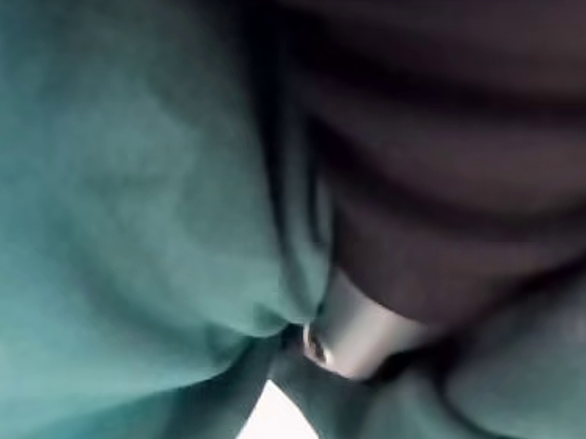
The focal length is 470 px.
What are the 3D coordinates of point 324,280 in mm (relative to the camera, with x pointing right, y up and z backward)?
(5, -10, -74)

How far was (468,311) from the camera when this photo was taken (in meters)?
0.07

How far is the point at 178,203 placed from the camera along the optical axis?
0.209 feet

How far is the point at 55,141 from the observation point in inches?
2.17

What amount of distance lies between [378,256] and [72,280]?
4.1 centimetres

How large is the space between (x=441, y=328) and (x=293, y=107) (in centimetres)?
3.7

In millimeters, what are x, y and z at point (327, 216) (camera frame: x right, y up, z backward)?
(5, 0, -68)

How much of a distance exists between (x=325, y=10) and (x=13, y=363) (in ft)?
0.19

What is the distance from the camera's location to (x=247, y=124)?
0.07 m

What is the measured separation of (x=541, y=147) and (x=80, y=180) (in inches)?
2.04

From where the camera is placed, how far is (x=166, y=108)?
0.06 metres

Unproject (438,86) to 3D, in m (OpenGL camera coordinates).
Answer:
(0.014, 0.013, -0.049)

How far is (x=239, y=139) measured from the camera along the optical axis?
65 mm

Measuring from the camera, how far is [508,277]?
0.191 feet

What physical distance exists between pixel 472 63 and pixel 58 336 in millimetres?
59

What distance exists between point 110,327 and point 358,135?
0.141ft

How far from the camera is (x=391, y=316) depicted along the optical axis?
6.9 cm

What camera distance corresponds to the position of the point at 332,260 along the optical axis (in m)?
0.07
